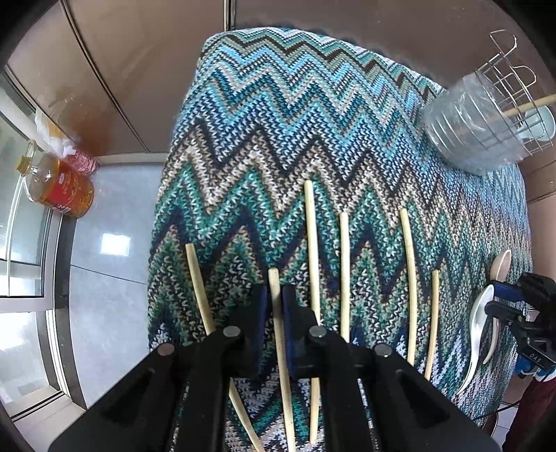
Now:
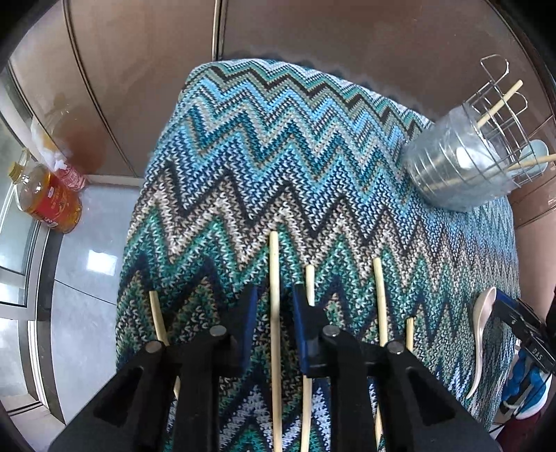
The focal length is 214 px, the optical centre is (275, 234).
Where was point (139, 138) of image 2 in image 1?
[151, 112]
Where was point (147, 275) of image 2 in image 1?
[182, 229]
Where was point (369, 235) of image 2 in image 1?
[394, 187]
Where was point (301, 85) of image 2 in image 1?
[318, 51]
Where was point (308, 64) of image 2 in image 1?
[321, 32]
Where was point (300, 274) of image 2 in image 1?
[334, 222]
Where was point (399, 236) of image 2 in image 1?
[422, 191]
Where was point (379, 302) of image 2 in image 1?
[407, 251]
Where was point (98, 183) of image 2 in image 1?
[109, 163]
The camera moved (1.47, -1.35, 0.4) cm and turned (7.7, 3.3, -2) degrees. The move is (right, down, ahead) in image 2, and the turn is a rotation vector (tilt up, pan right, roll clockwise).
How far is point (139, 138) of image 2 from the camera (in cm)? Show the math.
Same point in image 1: (151, 112)
Lens distortion: too large to triangulate
Depth by eye ≈ 35.3 cm
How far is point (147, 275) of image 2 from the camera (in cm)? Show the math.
Same point in image 1: (182, 229)
Lens distortion: too large to triangulate
Depth by eye ≈ 10.6 cm
